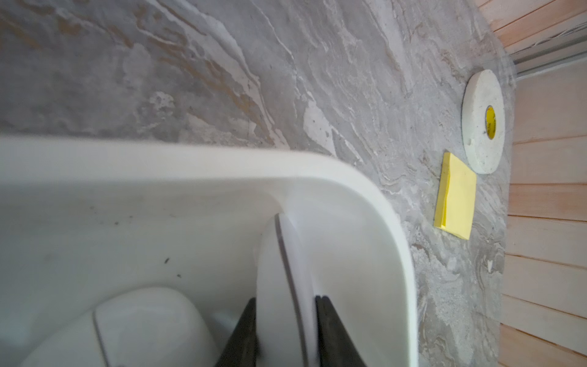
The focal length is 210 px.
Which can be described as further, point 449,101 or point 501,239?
point 501,239

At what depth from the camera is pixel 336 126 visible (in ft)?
0.463

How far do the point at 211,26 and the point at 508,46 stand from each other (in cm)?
46.9

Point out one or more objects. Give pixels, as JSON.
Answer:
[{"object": "white mouse", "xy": [279, 286]}, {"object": "box", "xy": [365, 196]}]

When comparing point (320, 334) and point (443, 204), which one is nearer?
point (320, 334)

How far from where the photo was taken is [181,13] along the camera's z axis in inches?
3.66

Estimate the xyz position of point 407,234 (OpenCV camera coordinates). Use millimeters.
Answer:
(109, 40, 188)

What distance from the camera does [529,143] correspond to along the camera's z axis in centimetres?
37.1

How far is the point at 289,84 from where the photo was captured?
122 millimetres

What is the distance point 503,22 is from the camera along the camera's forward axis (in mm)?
294

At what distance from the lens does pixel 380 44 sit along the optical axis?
0.164 m

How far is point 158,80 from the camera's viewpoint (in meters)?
0.089

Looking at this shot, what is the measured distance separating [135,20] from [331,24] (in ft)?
0.370

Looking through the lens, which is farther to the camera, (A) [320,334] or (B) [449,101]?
(B) [449,101]

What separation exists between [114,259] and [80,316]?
0.063 ft

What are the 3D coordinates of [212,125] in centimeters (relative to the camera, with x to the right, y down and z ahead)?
(-3.7, -2.8, 10.0)

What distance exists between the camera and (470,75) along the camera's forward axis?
10.08 inches
